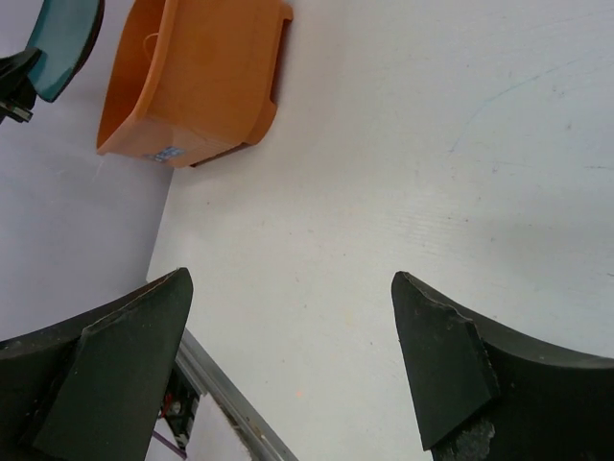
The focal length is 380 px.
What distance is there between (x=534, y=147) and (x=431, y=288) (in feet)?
0.557

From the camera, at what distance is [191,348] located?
58.4 centimetres

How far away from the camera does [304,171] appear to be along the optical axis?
435 millimetres

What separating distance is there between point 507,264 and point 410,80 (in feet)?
0.610

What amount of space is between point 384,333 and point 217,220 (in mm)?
384

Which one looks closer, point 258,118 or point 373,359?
point 373,359

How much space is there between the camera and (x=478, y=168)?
26.3cm

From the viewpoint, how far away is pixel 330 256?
1.216 feet

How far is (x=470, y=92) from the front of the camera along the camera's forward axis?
0.917ft

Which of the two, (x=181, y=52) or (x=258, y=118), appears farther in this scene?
(x=258, y=118)

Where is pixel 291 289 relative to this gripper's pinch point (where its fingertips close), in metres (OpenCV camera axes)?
(-0.011, 0.041, 0.262)

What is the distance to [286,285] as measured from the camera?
0.419 meters

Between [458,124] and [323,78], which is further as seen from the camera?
[323,78]

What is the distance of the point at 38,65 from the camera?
1.616 feet

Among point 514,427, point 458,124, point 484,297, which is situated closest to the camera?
point 514,427

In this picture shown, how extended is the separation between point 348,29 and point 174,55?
0.645 ft

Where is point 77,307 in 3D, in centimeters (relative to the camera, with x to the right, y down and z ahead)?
(-50.1, 15.5, 81.0)

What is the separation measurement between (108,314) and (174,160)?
605 mm

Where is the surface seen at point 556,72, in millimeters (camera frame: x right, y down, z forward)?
(156, -103, 233)

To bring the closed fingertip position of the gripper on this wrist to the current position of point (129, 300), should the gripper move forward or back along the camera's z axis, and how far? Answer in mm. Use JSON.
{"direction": "back", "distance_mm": 44}

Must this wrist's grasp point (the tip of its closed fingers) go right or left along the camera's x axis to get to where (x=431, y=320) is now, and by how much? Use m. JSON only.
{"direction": "right", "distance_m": 0.041}

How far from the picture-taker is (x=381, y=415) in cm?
28.6

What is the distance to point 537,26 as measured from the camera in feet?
0.813

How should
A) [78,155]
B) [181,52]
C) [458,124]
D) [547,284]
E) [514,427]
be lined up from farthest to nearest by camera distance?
[78,155], [181,52], [458,124], [547,284], [514,427]

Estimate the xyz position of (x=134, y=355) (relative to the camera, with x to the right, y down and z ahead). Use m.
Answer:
(-0.046, 0.032, 0.099)

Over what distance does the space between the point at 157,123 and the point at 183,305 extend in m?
0.385

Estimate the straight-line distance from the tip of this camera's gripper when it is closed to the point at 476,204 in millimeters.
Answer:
169
